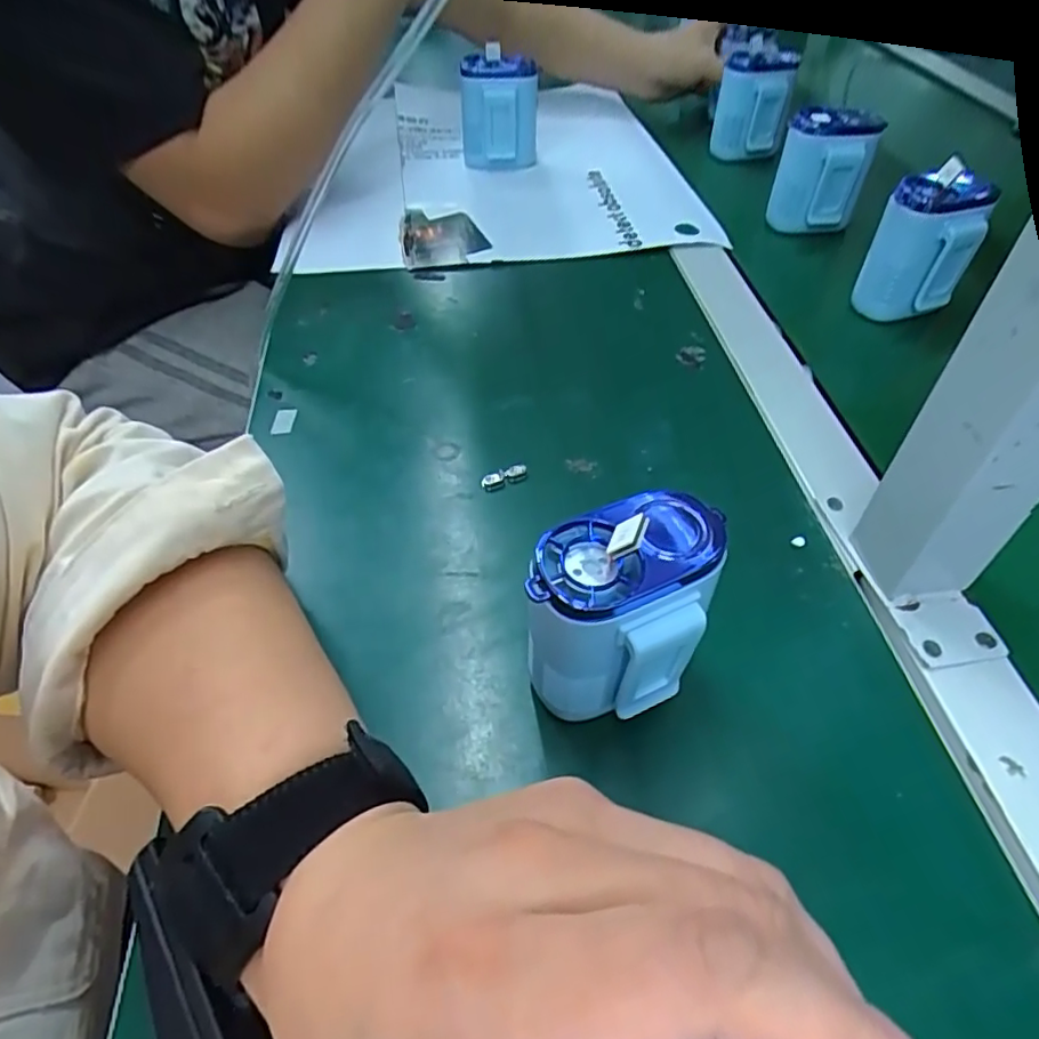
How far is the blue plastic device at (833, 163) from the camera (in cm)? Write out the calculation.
Opposite edges: (843, 108), (801, 234)
Physical size ≈ 10.0 cm
Size in the image = √((843 − 801)² + (234 − 108)²) = 133 px
Focal length ≈ 670 px
Distance from the camera = focal length × physical size ÷ size in the image = 670 × 10.0 ÷ 133 = 50.4 cm
